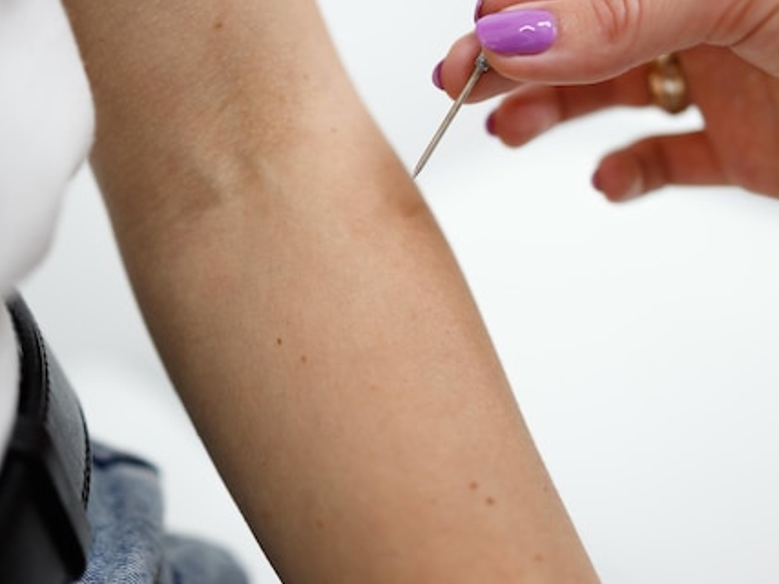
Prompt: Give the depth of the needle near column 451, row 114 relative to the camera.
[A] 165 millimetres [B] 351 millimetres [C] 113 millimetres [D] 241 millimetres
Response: B

